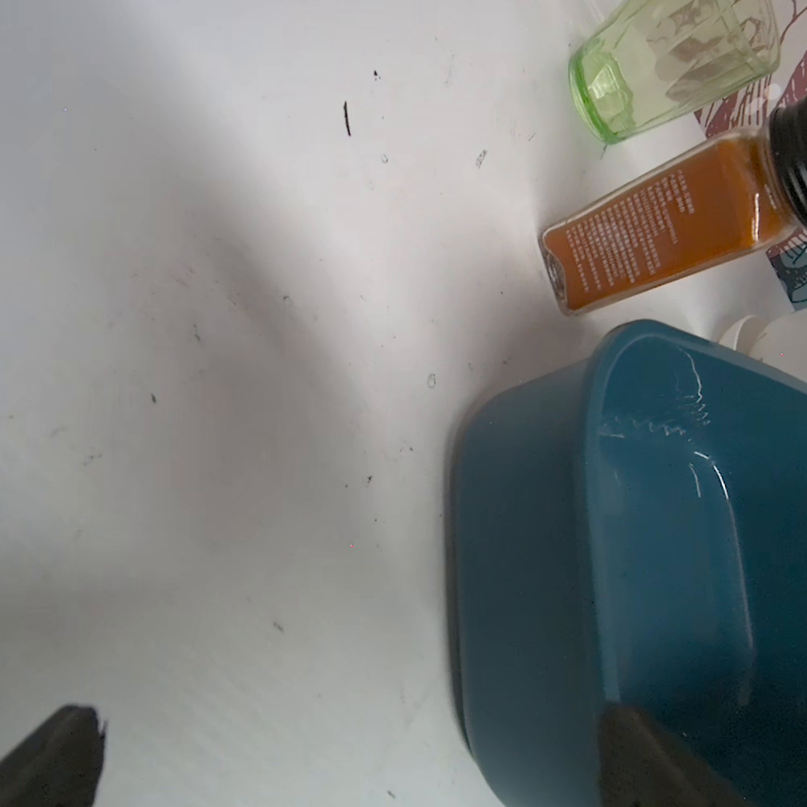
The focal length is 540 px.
Q: Please report the up or down distance, in the wrist camera image, between the gripper's pointing line and the orange spice bottle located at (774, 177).
A: Up 74 millimeters.
Q: If the gripper moves 100 millimeters in the direction it points, is it still short of the orange spice bottle, or not?
A: Yes.
Q: how far left-right is the dark teal storage box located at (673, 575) relative to the hand
A: Right 154 millimeters.
Q: How far ahead of your fingertips is the dark teal storage box, counting only the way the gripper faces?
A: 136 millimeters.
Q: Could you tell me how far to the left or right the orange spice bottle is from the fingers?
A: Right 149 millimeters.
